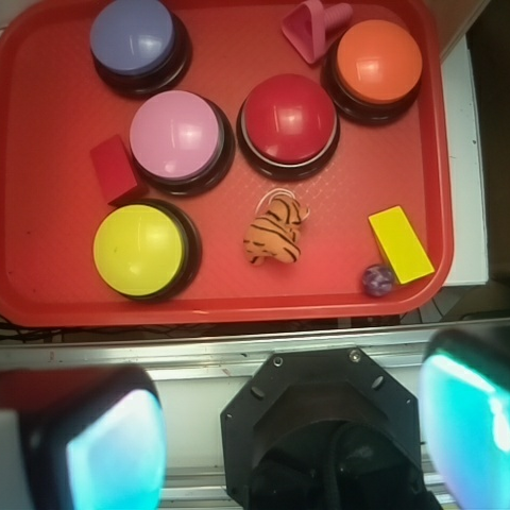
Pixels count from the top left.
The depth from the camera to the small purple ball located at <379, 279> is 28.0 centimetres.
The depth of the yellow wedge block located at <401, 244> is 29.0 centimetres.
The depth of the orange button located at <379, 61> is 26.9 centimetres.
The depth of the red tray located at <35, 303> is 28.5 centimetres.
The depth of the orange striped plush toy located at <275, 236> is 25.7 centimetres.
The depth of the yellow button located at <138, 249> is 25.7 centimetres.
